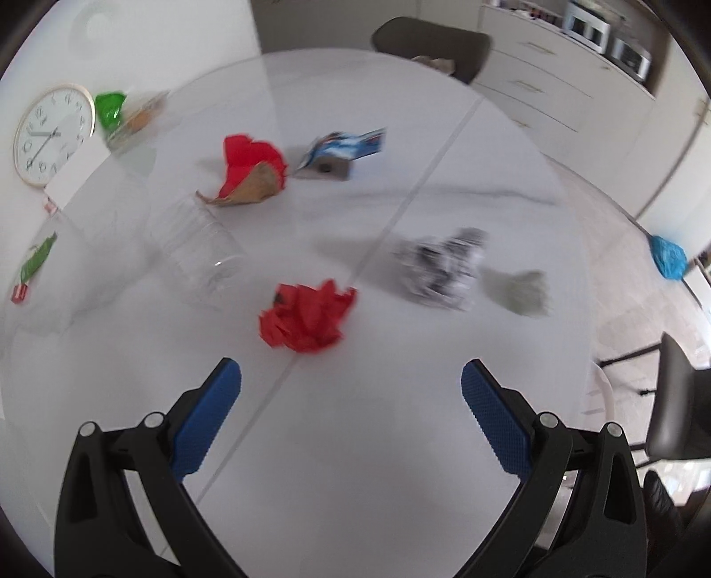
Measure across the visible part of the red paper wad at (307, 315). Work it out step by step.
True size ≈ 4.8 cm
Opposite edges: (273, 302), (340, 328)
Size in the image = √((340 - 273)² + (328 - 302)²) = 72 px
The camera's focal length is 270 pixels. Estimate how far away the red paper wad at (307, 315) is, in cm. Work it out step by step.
Depth = focal length × true size / size in the image = 270 × 4.8 / 72 = 18.0 cm
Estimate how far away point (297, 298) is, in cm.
17.3
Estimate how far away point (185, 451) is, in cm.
6.1
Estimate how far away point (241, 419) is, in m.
0.179
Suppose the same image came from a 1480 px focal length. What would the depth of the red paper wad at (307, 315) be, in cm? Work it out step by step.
Depth = focal length × true size / size in the image = 1480 × 4.8 / 72 = 98.7 cm
